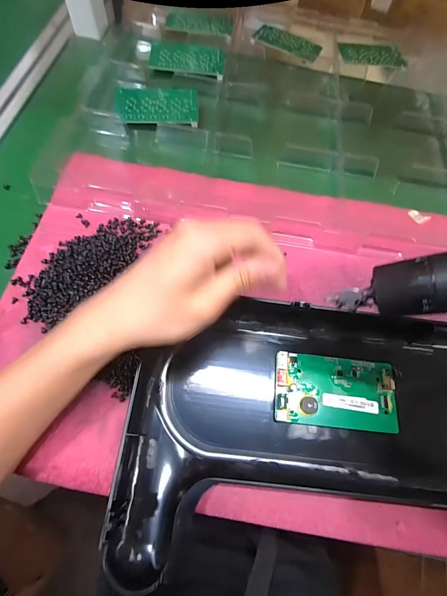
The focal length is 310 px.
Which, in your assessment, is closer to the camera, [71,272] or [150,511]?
[150,511]

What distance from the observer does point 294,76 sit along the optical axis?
1.577 ft

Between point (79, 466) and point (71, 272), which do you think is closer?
point (79, 466)

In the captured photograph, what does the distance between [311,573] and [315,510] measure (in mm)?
217

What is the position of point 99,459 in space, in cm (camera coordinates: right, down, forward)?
(-10.0, 13.1, 25.3)

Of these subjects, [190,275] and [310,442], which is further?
[310,442]

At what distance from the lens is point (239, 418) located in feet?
0.888

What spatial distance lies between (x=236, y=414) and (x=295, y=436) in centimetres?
5.3

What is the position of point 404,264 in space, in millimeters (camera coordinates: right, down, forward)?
(104, -19, 180)

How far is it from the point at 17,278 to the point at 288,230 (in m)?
0.277

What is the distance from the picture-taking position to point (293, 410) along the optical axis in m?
0.268

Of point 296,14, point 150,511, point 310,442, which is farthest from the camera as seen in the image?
point 296,14

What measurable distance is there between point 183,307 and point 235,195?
22.1cm

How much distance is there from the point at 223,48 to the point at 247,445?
535mm

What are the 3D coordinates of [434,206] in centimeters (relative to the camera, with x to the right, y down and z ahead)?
(27.2, -11.8, 40.4)

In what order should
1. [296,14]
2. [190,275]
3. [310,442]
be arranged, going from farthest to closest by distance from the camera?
1. [296,14]
2. [310,442]
3. [190,275]

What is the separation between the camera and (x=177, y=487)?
235 millimetres

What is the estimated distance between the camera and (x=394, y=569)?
0.559m

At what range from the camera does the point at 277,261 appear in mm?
203

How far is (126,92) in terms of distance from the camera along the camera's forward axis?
407mm

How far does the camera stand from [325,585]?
0.382 m

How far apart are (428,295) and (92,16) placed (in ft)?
1.832

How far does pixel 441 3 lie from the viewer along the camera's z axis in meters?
1.507
